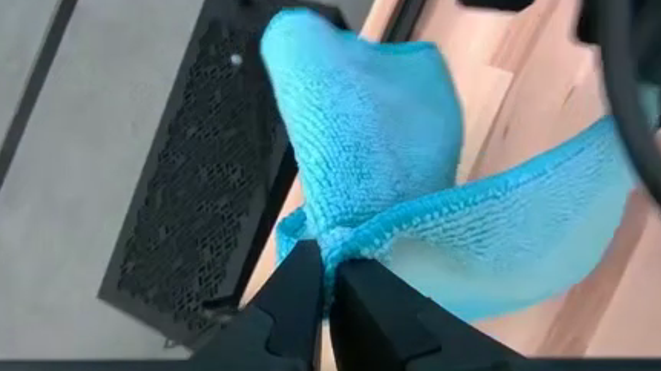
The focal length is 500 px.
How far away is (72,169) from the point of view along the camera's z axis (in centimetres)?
157.9

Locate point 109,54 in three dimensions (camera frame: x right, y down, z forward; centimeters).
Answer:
(-74.0, -44.0, 158.1)

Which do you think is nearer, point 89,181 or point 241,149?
point 241,149

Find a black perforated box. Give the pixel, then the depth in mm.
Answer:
(201, 170), 805 mm

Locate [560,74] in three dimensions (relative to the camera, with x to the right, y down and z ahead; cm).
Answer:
(18.7, -9.2, 42.8)

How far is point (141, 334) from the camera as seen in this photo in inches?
57.06

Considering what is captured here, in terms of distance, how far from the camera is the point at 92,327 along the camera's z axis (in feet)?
4.915

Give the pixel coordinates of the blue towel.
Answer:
[333, 235]

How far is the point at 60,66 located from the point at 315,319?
1.880m

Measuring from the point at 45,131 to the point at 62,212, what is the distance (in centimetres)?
30.2

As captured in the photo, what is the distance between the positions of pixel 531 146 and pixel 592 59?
0.084m

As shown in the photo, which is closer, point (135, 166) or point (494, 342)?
point (494, 342)

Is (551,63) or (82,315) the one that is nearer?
(551,63)

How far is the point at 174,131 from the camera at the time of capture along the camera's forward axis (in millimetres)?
825

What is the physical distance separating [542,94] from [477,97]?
5.0 cm

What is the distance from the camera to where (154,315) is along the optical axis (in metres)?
0.802

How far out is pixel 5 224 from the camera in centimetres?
163.6

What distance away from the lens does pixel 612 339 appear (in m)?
0.399

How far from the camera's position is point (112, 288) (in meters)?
0.827
